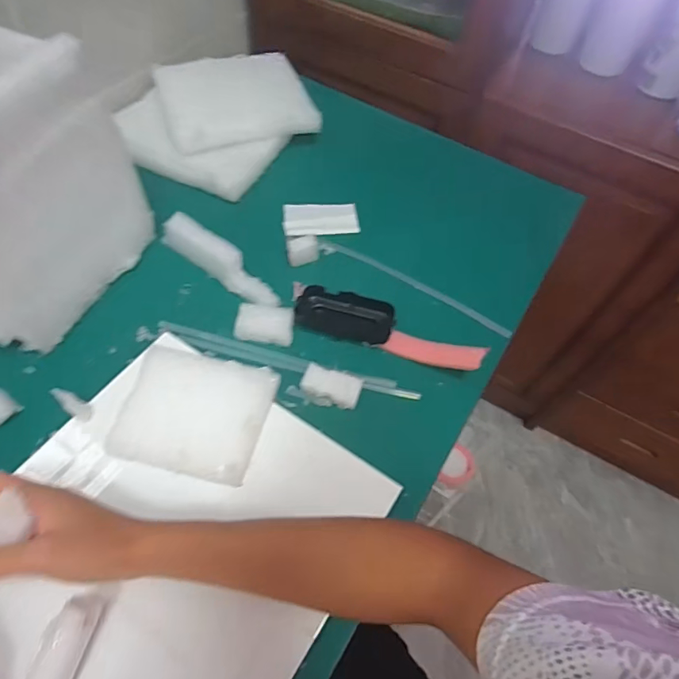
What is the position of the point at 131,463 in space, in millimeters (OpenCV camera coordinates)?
(-187, 111, 421)

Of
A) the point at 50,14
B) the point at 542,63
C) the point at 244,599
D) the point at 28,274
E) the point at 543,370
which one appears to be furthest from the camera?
the point at 543,370

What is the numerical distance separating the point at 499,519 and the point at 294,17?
3.766 ft

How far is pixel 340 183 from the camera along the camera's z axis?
2.319ft

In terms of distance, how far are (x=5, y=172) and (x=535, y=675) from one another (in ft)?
1.621

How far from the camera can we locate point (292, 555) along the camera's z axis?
1.173 feet

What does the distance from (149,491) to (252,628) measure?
14.4 centimetres

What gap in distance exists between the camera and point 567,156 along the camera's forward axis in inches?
28.77

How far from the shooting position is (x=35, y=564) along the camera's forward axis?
31.2cm

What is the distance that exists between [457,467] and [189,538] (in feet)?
3.160

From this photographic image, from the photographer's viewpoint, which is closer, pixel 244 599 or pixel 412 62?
pixel 244 599

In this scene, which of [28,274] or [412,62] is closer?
[28,274]

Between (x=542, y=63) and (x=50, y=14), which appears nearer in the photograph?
(x=50, y=14)

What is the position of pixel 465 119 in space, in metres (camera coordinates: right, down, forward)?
(0.205, -0.359, 0.764)

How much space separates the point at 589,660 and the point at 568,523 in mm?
1091

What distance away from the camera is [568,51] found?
785 millimetres

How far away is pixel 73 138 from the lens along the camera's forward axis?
1.399 feet

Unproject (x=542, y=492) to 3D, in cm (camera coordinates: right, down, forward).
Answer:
(52.8, 39.8, 121.8)

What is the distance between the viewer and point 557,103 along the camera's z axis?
836mm

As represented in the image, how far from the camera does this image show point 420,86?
2.481 ft

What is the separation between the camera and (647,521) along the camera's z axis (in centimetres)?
117.1

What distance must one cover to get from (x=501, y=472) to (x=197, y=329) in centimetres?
100.3

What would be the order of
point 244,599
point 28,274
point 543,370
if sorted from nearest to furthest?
point 244,599 → point 28,274 → point 543,370
